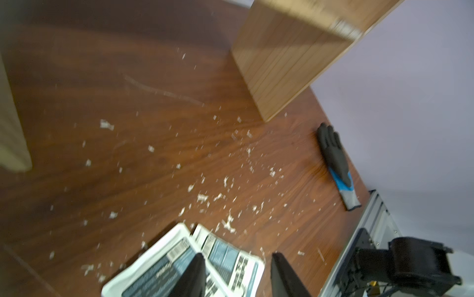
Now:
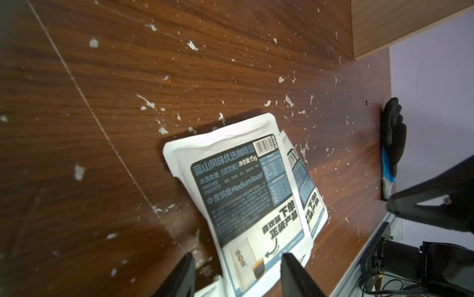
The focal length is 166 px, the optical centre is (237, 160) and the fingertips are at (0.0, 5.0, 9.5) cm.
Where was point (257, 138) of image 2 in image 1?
[170, 248]
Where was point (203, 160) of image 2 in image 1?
[129, 286]
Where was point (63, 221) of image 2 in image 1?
out of view
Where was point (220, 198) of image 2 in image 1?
out of view
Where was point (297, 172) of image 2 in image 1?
[216, 250]
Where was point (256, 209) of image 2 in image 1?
out of view
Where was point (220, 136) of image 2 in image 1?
[142, 262]
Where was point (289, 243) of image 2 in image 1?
out of view
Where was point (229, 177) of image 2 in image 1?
[150, 289]
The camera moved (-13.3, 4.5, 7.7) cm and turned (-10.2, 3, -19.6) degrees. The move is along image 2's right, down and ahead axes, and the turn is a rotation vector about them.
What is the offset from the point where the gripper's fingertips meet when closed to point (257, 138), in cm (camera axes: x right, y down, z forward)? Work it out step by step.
Same point in image 1: (170, 248)
Lens distortion: small
Without the rotation = (170, 248) rotated by (10.2, -3, 19.6) degrees = (144, 188)
Disparity in x = 144 - 257 = -113 px
Pixels from centre = 144 - 237 = -93 px
Depth = (focal length * move right - pixels from centre * move ahead) / disparity = (166 * (-13.3) - (-93) * 7.7) / (-113) = (-2207.8 - (-716.1)) / (-113) = -1491.7 / (-113) = 13.2 cm
Right of the camera = (x - centre x) * depth / focal length = (257 - 237) * 13.2 / 166 = 1.6 cm
Down from the camera = (y - centre y) * depth / focal length = (138 - 160) * 13.2 / 166 = -1.7 cm
Offset = (right, down, depth) - fingertips = (1.6, -1.7, 13.2) - (0.0, 5.0, 9.5) = (1.6, -6.7, 3.7) cm
Would closing now pinch that exact spot? no
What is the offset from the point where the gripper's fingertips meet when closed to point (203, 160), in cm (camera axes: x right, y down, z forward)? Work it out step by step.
Same point in image 1: (129, 286)
Lens distortion: small
Without the rotation = (129, 286) rotated by (10.2, -3, 19.6) degrees = (97, 208)
Disparity in x = 97 - 203 = -106 px
Pixels from centre = 97 - 237 = -140 px
Depth = (focal length * move right - pixels from centre * move ahead) / disparity = (166 * (-13.3) - (-140) * 7.7) / (-106) = (-2207.8 - (-1078)) / (-106) = -1129.8 / (-106) = 10.7 cm
Right of the camera = (x - centre x) * depth / focal length = (203 - 237) * 10.7 / 166 = -2.2 cm
Down from the camera = (y - centre y) * depth / focal length = (160 - 160) * 10.7 / 166 = 0.0 cm
Offset = (right, down, depth) - fingertips = (-2.2, 0.0, 10.7) - (0.0, 5.0, 9.5) = (-2.2, -5.0, 1.2) cm
Would closing now pinch that exact spot? no
